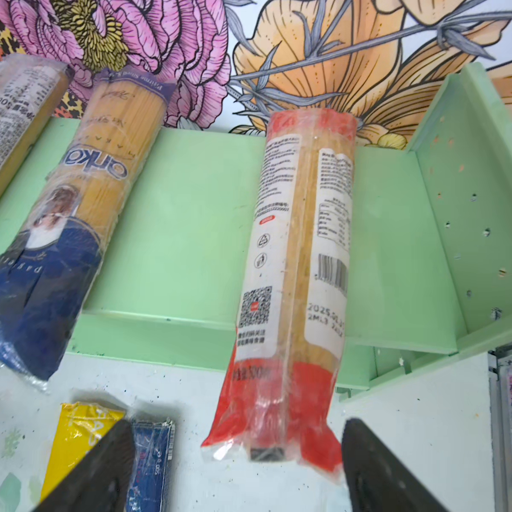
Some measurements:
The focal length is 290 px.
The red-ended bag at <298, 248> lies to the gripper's right.
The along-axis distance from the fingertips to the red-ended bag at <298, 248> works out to 10.8 cm.
